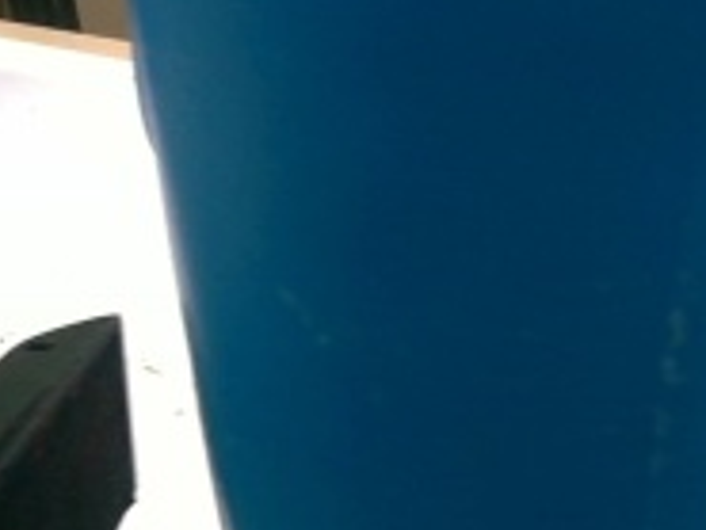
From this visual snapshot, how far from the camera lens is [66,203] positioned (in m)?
0.35

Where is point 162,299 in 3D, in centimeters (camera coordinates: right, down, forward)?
(-6.4, 1.2, 27.8)

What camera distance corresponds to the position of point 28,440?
0.235ft

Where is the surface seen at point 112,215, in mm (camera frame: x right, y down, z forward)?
(-97, -20, 338)

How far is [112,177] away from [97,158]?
0.03 meters

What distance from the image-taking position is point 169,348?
252 mm

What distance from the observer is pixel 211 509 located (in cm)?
19.3

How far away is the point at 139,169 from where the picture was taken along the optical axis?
0.38m

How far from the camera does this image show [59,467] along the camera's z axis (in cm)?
7.7

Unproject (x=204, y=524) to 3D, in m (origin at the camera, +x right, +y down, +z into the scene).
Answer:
(-0.034, 0.060, 0.188)

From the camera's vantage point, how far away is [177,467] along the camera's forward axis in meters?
0.21

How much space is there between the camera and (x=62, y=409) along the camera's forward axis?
0.258 ft

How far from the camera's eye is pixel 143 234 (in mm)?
321
